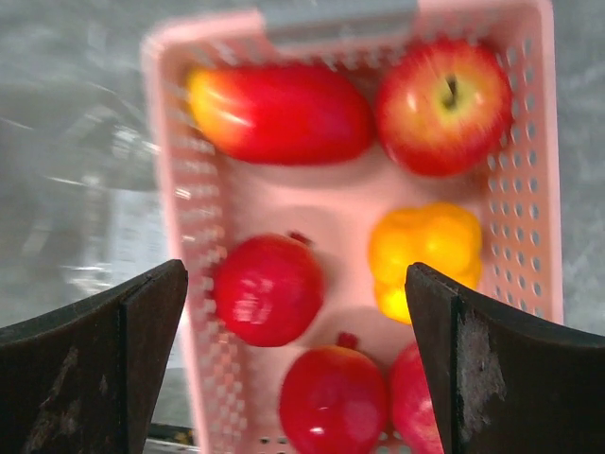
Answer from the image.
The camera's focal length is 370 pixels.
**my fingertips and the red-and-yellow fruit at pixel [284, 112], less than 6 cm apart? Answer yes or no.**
No.

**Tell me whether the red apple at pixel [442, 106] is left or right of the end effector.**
Right.

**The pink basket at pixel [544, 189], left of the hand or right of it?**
Right.

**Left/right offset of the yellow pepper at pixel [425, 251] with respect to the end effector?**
0.065 m right.

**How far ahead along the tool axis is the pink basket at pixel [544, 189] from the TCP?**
0.057 m.

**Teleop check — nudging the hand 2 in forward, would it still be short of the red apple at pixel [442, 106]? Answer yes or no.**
Yes.

